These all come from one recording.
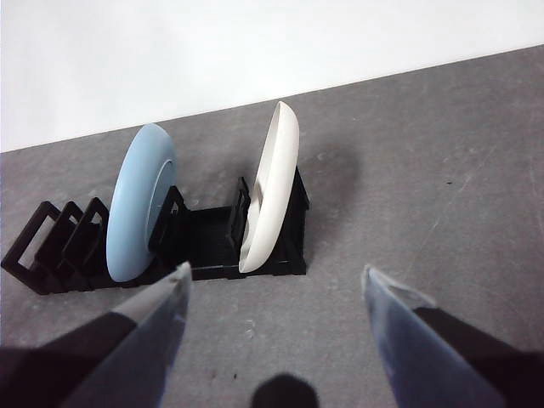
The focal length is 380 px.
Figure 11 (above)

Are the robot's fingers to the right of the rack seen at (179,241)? Yes
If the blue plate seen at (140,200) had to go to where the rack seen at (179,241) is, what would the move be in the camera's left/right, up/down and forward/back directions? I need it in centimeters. Right: 0.5 cm, down: 5.8 cm, forward: 13.9 cm
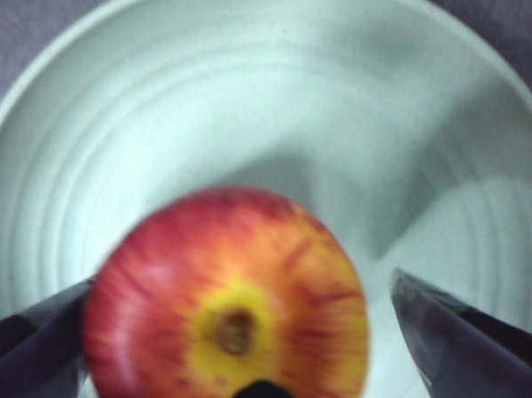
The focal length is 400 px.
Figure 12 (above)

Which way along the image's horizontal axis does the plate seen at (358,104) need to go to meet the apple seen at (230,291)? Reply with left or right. Left
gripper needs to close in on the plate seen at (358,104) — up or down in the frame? Up
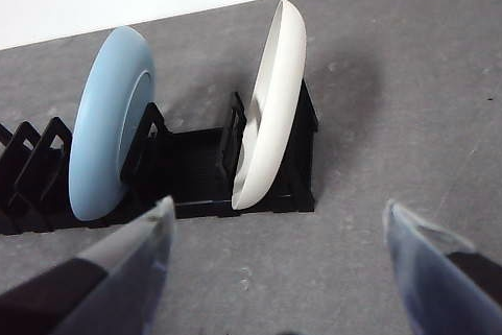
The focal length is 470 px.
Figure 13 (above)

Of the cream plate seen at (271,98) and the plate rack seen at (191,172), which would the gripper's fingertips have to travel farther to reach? The plate rack
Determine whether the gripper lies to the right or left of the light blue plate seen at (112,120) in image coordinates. Right
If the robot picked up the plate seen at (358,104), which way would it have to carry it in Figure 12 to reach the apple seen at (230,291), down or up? Down
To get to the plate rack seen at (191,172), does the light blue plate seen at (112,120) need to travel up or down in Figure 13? Down
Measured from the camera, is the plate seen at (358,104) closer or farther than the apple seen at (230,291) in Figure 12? Farther
